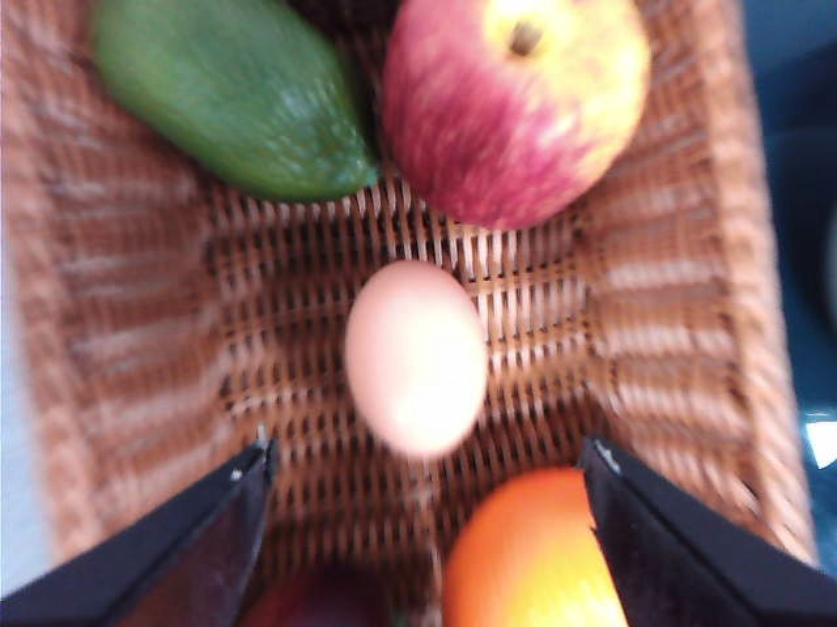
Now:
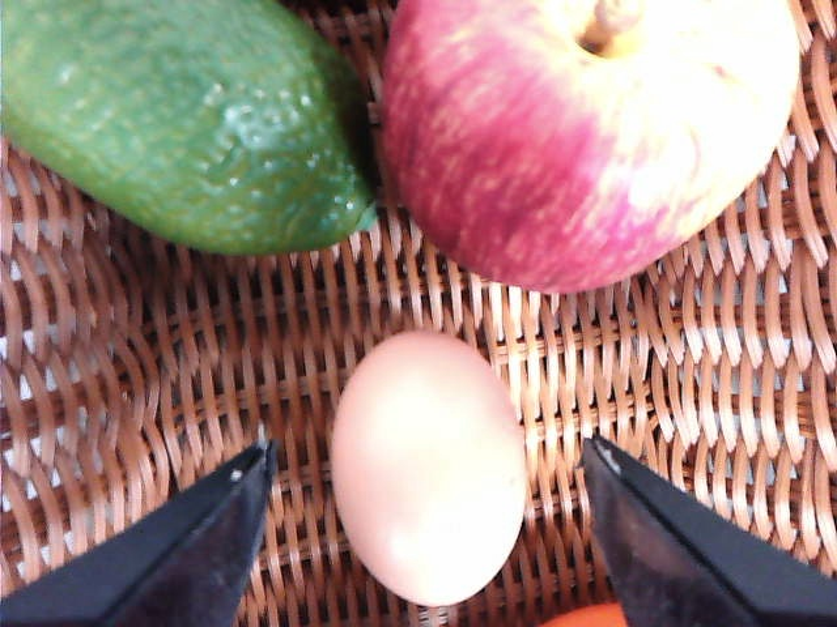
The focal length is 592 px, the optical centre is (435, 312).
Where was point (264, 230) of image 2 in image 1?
[303, 177]
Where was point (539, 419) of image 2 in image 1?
[502, 340]
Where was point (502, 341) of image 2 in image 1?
[473, 279]
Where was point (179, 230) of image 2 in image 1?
[247, 174]
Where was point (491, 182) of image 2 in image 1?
[451, 134]
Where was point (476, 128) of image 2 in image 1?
[441, 98]
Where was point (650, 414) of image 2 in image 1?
[587, 336]
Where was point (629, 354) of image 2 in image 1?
[569, 289]
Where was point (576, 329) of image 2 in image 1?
[529, 270]
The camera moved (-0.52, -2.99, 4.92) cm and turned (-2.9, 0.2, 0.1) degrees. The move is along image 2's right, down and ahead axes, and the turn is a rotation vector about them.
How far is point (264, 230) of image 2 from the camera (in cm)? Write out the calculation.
In image 1: (303, 177)
Lens distortion: small
With the camera's turn undone = (303, 177) rotated by (2.9, -0.2, -0.1) degrees = (299, 145)
Shift in y = 145 - 230 = -85 px
Pixels from centre = 145 - 312 = -167 px
Depth = (focal length * move down - pixels from centre * move ahead) / shift = (592 * (-2.99) - (-167) * 4.92) / (-85) = (-1770.08 - (-821.64)) / (-85) = -948.44 / (-85) = 11.2 cm
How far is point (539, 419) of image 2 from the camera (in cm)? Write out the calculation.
In image 1: (502, 340)
Lens distortion: small
With the camera's turn undone = (502, 340) rotated by (2.9, -0.2, -0.1) degrees = (500, 310)
Shift in y = 310 - 419 = -109 px
Pixels from centre = 310 - 312 = -2 px
Depth = (focal length * move down - pixels from centre * move ahead) / shift = (592 * (-2.99) - (-2) * 4.92) / (-109) = (-1770.08 - (-9.84)) / (-109) = -1760.24 / (-109) = 16.1 cm
